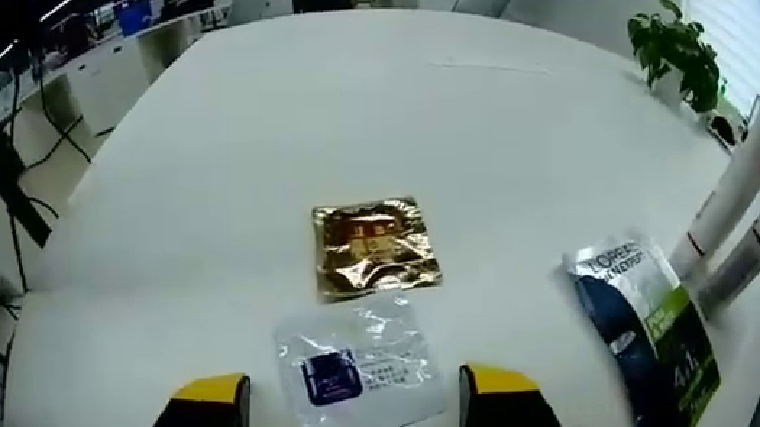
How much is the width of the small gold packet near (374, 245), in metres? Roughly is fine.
About 0.06 m, judging by the image.
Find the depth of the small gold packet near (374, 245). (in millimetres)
The small gold packet near (374, 245) sits about 169 mm away.
